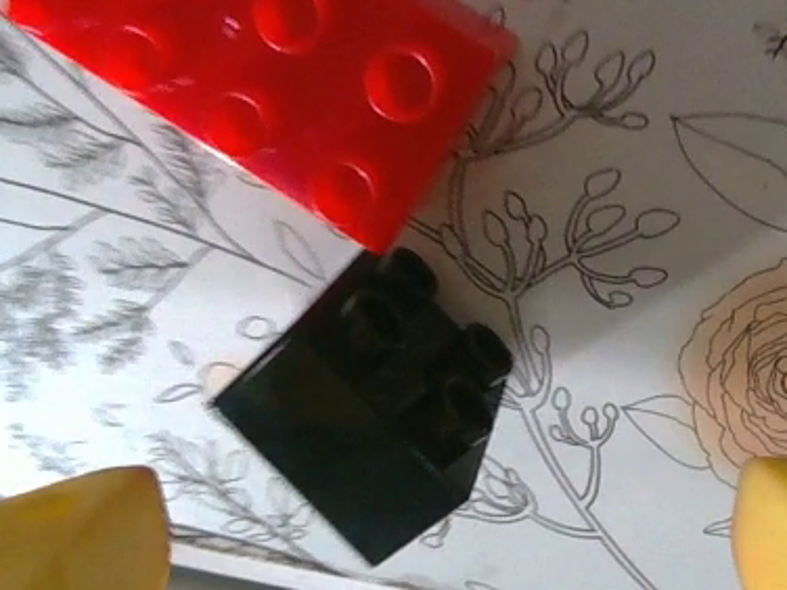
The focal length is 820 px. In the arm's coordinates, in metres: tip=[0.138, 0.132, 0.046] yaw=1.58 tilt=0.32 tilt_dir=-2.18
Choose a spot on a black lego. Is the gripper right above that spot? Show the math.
Black lego: at (373, 402)
Spot straight below the gripper: (480, 431)
Offset right in the picture ≈ -0.013 m
Offset up in the picture ≈ 0.004 m
Picture right, in the arm's axes = (cos(yaw), sin(yaw)) = (cos(1.58), sin(1.58)) = (-0.009, 1.000)
Picture up, in the arm's axes = (-sin(yaw), cos(yaw)) = (-1.000, -0.009)
Move = offset right × picture right + offset up × picture up = -0.013 × (-0.009, 1.000) + 0.004 × (-1.000, -0.009) = (-0.004, -0.013) m
New position = tip + move = (0.138, 0.132) + (-0.004, -0.013) = (0.134, 0.119) m
Distance to move = √((-0.004)² + (-0.013)²) = 0.014 m
Lined up (within 0.02 m)? 0.014 < 0.02, so yes
